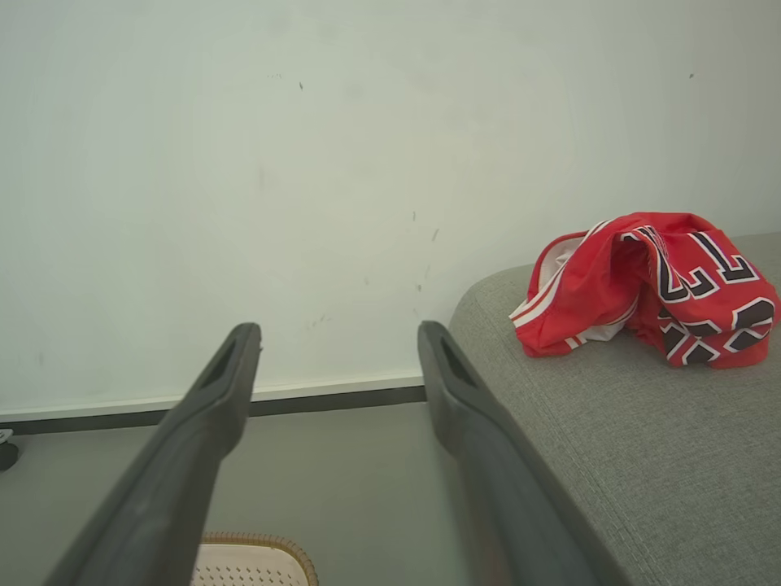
What is the depth value of the red garment? Tell me briefly.
Answer:
Estimated at 0.270m.
From this photo, how wide is the red garment? Tell me briefly.
Answer:
I'd say 0.107m.
